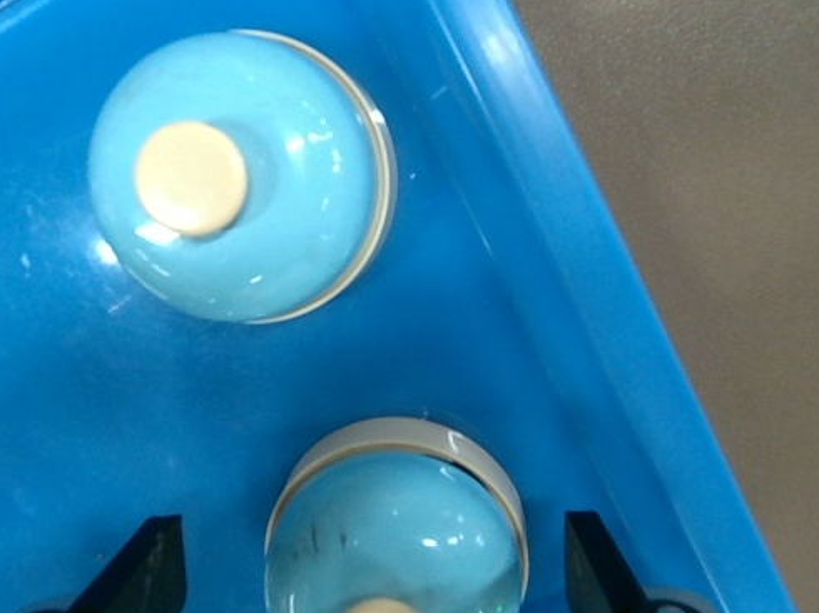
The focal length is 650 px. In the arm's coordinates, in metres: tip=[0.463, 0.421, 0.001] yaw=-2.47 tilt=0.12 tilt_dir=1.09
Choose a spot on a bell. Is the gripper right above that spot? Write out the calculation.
Bell: at (396, 547)
Spot straight below the gripper: (374, 525)
Offset right in the image ≈ 0.011 m
Offset up in the image ≈ 0.013 m (as if seen from straight overhead; perspective puts the point's pixel below the landing spot)
Image right, in the arm's axes = (cos(yaw), sin(yaw)) = (cos(-2.47), sin(-2.47)) = (-0.783, -0.622)
Image up, in the arm's axes = (-sin(yaw), cos(yaw)) = (0.622, -0.783)
Move = offset right × image right + offset up × image up = 0.011 × (-0.783, -0.622) + 0.013 × (0.622, -0.783) = (-0.001, -0.017) m
Target = tip + move = (0.463, 0.421) + (-0.001, -0.017) = (0.462, 0.404) m
Length of the move = √((-0.001)² + (-0.017)²) = 0.017 m
Lined up (within 0.02 m)? 0.017 < 0.02, so yes
